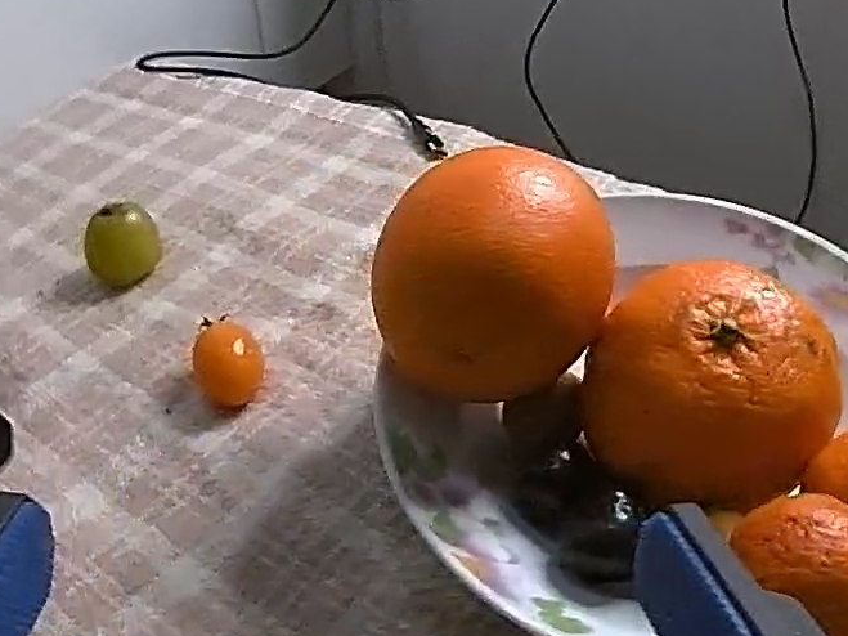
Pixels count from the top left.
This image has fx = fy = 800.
Edge to edge, the small green fruit @ column 124, row 247 spans 3 centimeters.
Of the small green fruit @ column 124, row 247 and the flowered white plate @ column 445, row 451, the one farther from the camera is the small green fruit.
